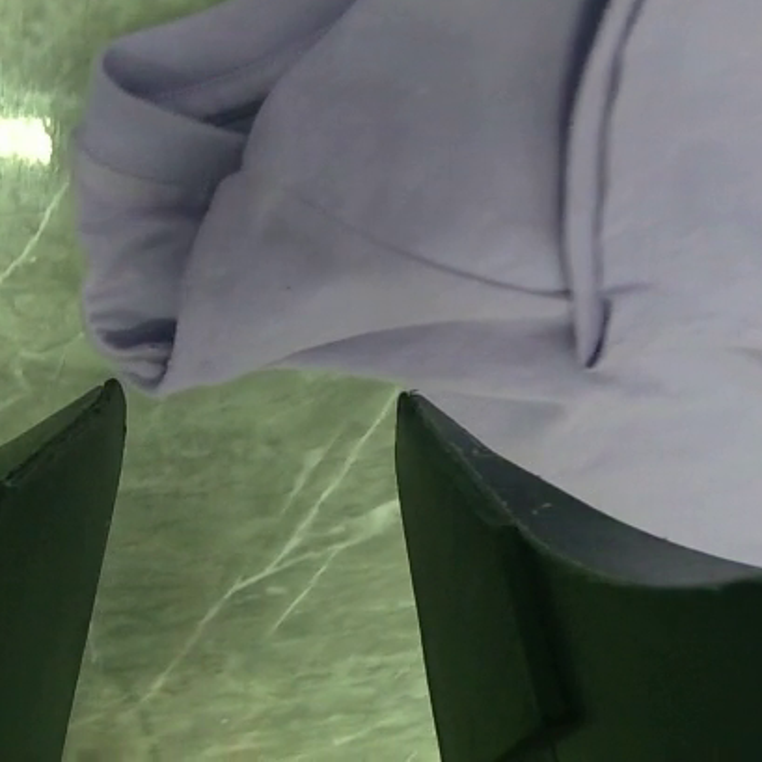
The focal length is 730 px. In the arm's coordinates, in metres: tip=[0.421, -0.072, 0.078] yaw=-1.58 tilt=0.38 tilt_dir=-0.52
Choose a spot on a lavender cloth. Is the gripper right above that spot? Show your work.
Lavender cloth: at (554, 179)
Where the gripper would land: (232, 290)
Error right in the picture: about 0.092 m
Error up in the picture: about 0.021 m
Picture right, in the arm's axes = (cos(yaw), sin(yaw)) = (cos(-1.58), sin(-1.58)) = (-0.009, -1.000)
Picture up, in the arm's axes = (-sin(yaw), cos(yaw)) = (1.000, -0.009)
Move = error right * picture right + error up * picture up = 0.092 * (-0.009, -1.000) + 0.021 * (1.000, -0.009) = (0.020, -0.092) m
Goal = tip + move = (0.421, -0.072) + (0.020, -0.092) = (0.441, -0.164) m
Distance to move = sqrt(0.020^2 + (-0.092)^2) = 0.094 m
Lined up (within 0.02 m)? 0.094 >= 0.02, so no
